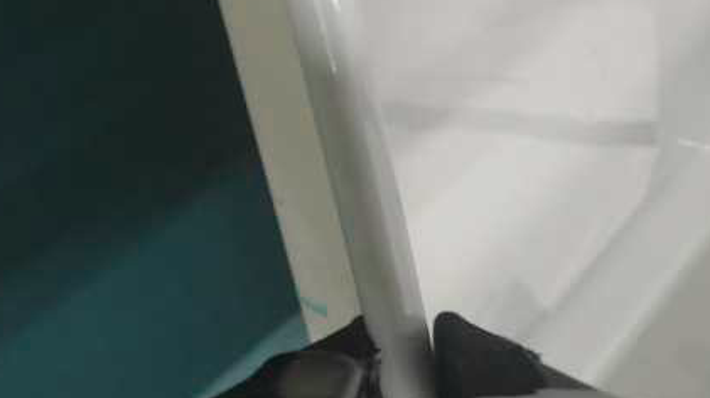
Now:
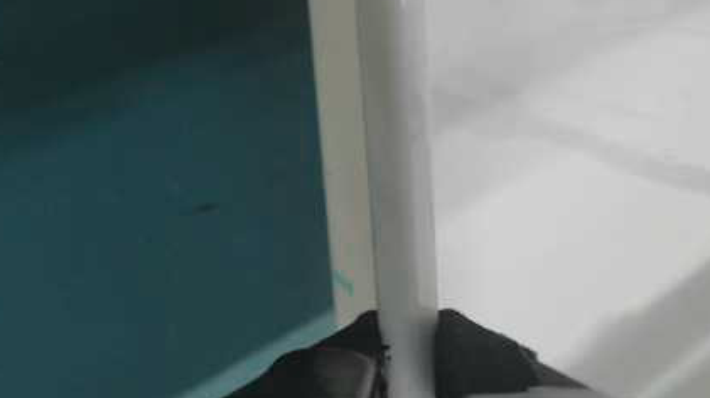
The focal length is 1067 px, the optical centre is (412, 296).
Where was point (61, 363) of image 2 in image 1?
[42, 390]
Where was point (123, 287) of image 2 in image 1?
[96, 285]
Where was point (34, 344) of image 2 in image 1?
[6, 373]
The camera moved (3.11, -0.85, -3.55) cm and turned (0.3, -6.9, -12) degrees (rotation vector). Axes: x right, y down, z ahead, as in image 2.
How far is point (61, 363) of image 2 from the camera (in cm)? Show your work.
In image 1: (42, 390)
Lens distortion: small
With the camera's turn undone = (42, 390) rotated by (-0.3, 6.9, 12) degrees = (168, 329)
Shift in x = 168 - 61 = 107 px
Pixels from centre = 168 - 412 = -244 px
Depth = (focal length × move right - pixels from centre × move ahead) / shift = (1067 × 3.11 - (-244) × (-3.55)) / 107 = (3318.37 - 866.2) / 107 = 2452.17 / 107 = 22.9 cm
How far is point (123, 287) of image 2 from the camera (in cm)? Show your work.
In image 1: (96, 285)
Lens distortion: small
With the camera's turn undone = (96, 285) rotated by (-0.3, 6.9, 12) degrees = (239, 240)
Shift in x = 239 - 123 = 116 px
Pixels from centre = 239 - 412 = -173 px
Depth = (focal length × move right - pixels from centre × move ahead) / shift = (1067 × 3.11 - (-173) × (-3.55)) / 116 = (3318.37 - 614.15) / 116 = 2704.22 / 116 = 23.3 cm
